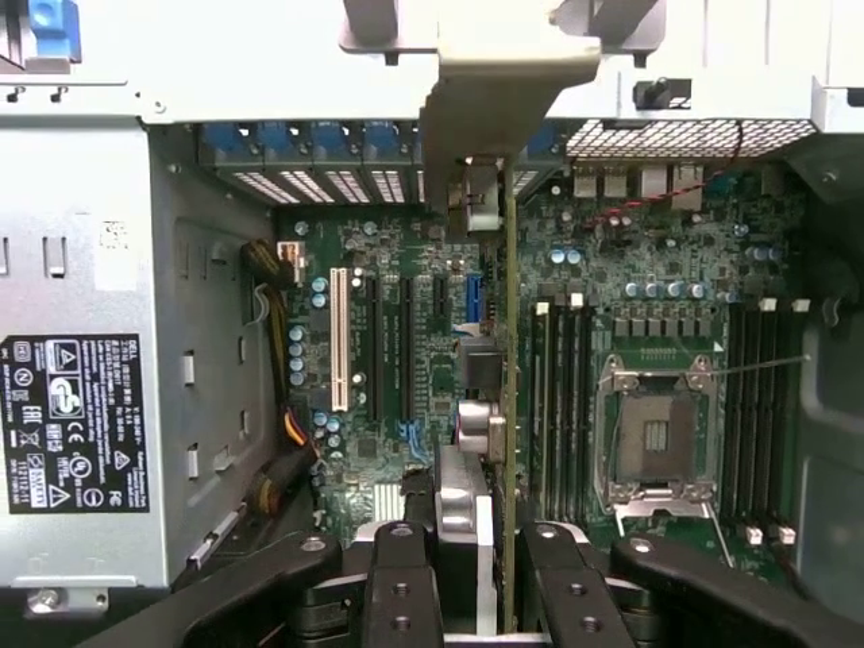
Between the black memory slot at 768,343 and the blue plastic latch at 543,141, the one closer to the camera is the blue plastic latch.
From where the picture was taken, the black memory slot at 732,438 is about 33.4 cm away.
